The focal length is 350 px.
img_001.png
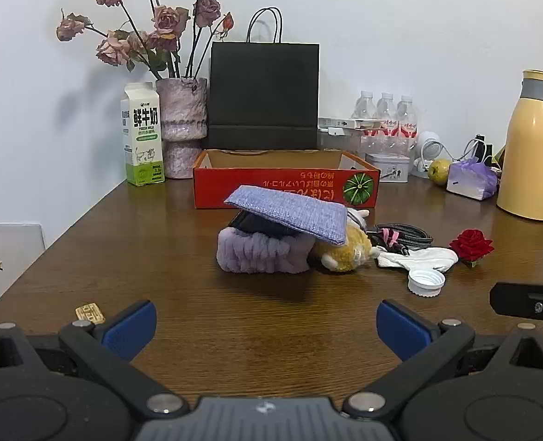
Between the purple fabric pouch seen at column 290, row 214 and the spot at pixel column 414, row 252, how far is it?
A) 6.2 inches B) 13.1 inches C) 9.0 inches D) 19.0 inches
C)

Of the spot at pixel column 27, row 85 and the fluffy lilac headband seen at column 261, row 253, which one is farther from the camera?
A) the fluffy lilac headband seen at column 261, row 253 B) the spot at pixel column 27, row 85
B)

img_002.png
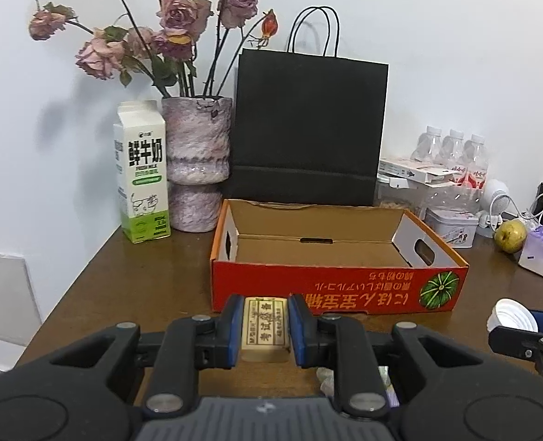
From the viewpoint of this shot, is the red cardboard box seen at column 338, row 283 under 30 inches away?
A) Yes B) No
A)

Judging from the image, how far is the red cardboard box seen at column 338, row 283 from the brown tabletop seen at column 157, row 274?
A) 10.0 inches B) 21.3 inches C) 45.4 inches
A)

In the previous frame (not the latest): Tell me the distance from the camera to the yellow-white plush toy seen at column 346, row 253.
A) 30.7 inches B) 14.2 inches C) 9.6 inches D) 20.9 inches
B)

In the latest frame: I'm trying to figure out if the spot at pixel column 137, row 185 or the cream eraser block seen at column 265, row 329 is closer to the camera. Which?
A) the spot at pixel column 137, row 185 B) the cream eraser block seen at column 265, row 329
B)

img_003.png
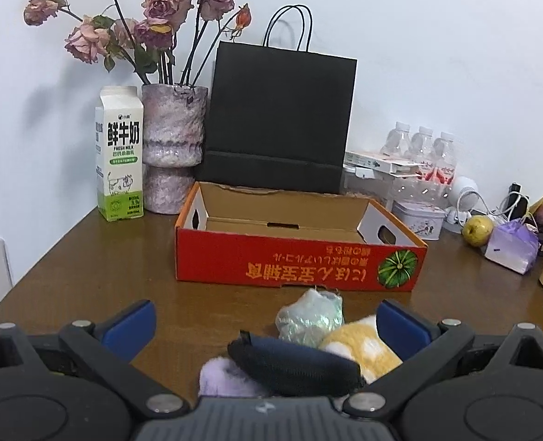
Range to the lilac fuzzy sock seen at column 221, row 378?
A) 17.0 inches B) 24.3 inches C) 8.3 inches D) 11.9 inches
C)

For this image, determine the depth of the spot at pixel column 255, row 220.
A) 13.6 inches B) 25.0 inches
B)

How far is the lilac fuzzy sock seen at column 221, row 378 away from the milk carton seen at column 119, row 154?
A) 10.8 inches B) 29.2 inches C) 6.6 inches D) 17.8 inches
D)

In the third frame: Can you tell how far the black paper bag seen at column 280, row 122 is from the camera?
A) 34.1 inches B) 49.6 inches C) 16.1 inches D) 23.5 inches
D)

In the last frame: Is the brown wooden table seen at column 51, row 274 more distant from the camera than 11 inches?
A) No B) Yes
B)

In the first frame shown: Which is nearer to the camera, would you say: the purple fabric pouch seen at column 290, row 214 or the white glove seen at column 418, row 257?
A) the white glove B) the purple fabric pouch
B)

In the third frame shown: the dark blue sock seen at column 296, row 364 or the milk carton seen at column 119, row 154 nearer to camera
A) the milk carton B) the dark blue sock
B)

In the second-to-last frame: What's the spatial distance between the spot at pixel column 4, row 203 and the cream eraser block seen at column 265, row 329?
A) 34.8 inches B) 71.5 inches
A)

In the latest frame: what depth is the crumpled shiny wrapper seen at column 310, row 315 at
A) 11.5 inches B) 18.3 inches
A)

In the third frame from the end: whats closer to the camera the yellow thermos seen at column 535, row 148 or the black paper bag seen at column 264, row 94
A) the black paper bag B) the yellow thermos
B)

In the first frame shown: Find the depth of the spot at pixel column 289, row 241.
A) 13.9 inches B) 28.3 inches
A)

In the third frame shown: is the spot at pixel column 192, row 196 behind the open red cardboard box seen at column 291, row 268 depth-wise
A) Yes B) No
A)

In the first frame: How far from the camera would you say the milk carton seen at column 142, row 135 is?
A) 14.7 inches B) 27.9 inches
B)

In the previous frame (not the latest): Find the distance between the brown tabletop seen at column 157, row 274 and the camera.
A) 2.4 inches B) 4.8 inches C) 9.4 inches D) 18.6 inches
D)

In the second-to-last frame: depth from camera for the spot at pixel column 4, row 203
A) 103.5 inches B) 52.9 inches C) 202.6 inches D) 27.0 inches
D)

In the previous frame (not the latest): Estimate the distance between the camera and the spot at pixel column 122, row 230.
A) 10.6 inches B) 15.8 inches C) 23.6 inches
C)

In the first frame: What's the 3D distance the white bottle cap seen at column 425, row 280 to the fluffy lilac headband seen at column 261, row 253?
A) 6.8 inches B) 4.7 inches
A)

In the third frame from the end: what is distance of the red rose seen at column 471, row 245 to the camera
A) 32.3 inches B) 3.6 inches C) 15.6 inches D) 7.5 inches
C)

